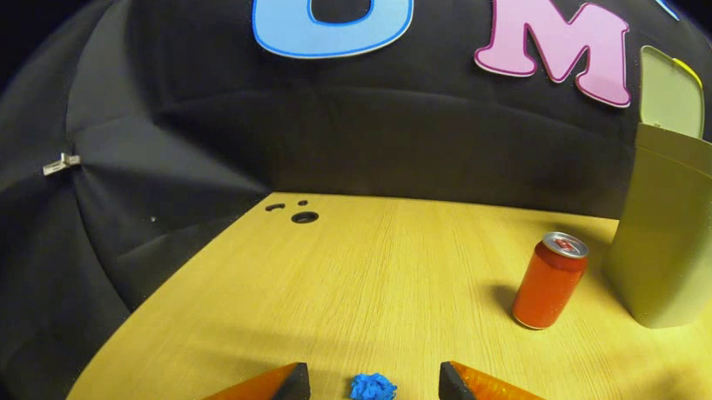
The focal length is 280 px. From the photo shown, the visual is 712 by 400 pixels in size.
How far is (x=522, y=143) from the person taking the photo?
18.28 inches

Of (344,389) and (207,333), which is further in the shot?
(207,333)

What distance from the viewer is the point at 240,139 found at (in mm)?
559

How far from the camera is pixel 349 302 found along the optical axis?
0.299 m

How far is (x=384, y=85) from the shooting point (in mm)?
463

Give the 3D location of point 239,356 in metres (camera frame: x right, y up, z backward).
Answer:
(-0.117, -0.166, -0.212)

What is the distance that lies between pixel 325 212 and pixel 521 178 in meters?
0.414

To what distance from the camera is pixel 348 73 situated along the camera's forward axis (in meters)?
0.459

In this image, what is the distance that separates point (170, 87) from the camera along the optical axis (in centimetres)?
48.9

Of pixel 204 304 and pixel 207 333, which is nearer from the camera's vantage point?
pixel 207 333

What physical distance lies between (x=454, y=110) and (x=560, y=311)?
15.95 inches

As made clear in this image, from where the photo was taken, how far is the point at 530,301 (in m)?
0.237

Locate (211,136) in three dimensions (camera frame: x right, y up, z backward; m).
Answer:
(-0.323, 0.176, -0.556)

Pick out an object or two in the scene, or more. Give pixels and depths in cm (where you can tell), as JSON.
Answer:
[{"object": "orange pop can", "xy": [548, 281], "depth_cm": 21.8}, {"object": "wooden desk", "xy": [369, 280], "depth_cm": 34.0}, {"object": "metal clip", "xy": [60, 164]}, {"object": "small blue crumpled paper", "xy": [372, 390], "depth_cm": 16.5}, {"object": "pale green bin", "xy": [681, 237]}]

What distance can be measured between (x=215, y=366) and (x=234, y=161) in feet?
1.660

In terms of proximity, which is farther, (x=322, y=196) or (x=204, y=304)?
(x=322, y=196)

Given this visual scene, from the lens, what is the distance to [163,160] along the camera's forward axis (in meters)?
0.546

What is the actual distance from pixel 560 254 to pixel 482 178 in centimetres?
34.1
